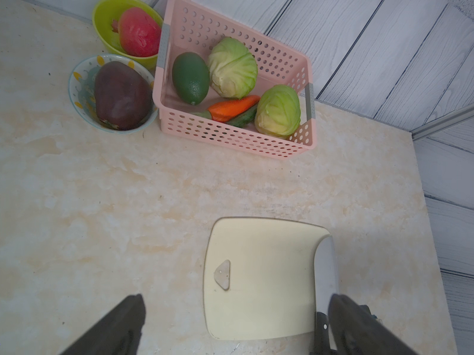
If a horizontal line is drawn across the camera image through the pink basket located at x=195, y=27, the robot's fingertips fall below it.
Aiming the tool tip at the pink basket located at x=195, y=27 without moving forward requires 2.4 in to the left and 6.4 in up.
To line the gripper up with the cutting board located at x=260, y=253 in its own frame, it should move 2.4 in to the right and 7.6 in down.
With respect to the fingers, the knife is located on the right.
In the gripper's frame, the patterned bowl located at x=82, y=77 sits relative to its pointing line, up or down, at 3.4 in up.
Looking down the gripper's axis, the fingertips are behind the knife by 9.9 in.
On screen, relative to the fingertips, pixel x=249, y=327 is lower.
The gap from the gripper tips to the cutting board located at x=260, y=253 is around 11.6 in.
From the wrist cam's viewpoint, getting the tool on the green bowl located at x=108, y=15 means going up.
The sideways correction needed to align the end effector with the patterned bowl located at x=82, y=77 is 8.2 in to the left.
